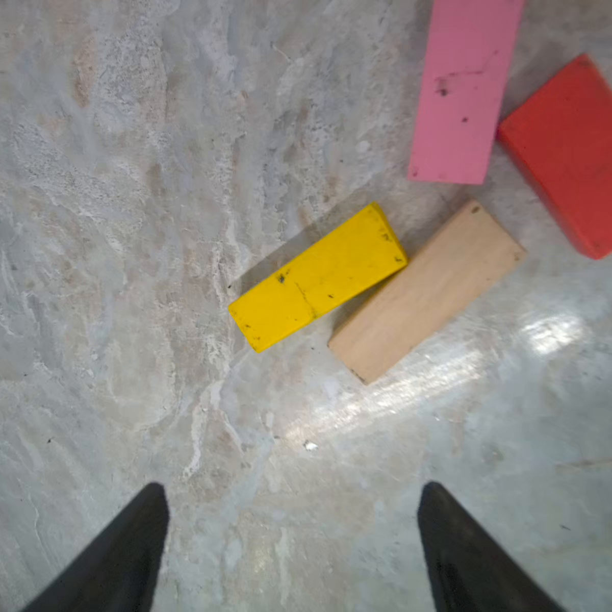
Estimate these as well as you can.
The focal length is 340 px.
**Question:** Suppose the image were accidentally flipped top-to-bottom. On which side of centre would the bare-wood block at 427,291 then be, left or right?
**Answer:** right

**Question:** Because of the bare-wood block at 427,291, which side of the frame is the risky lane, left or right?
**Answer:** right

